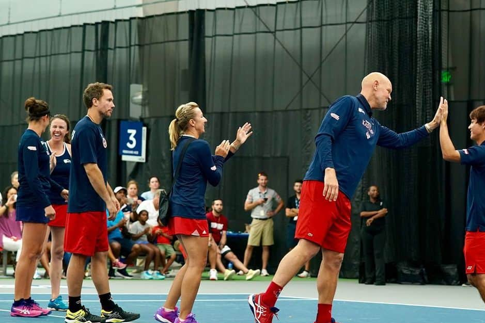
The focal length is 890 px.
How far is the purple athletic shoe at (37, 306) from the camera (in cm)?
760.9
